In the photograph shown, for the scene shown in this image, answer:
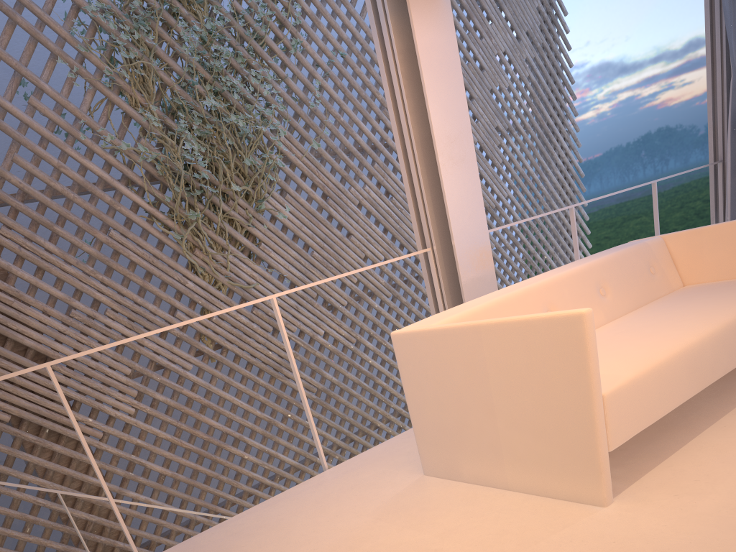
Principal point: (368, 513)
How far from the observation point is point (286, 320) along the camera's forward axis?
3.19 metres

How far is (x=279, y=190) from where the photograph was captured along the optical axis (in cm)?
310

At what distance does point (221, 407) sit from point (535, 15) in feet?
12.6

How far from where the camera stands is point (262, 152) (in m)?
2.98

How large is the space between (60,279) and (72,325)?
0.66 feet

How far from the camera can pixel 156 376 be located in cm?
274

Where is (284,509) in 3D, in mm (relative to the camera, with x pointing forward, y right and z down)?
(1491, -211, -11)

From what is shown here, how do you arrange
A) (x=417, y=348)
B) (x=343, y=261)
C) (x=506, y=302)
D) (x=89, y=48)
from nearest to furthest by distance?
(x=417, y=348)
(x=506, y=302)
(x=89, y=48)
(x=343, y=261)

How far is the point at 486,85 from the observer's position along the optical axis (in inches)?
159

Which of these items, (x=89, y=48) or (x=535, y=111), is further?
(x=535, y=111)

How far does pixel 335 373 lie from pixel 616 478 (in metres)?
2.58

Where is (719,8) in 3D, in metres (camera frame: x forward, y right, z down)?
(2.46, 1.46, -2.11)

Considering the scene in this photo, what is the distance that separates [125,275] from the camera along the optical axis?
8.55ft

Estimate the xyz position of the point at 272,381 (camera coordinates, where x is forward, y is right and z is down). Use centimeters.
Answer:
(324, -53, -73)

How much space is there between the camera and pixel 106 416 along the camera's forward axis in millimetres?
4017

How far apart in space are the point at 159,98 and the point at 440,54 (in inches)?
66.6

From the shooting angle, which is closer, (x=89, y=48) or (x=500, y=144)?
(x=89, y=48)

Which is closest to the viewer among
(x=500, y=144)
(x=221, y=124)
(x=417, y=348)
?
(x=417, y=348)

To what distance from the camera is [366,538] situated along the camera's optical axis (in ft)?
3.97

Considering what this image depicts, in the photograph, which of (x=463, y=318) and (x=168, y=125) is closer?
(x=463, y=318)

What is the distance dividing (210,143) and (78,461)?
1626mm

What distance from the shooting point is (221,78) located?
285 centimetres

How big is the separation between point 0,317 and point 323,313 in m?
1.62
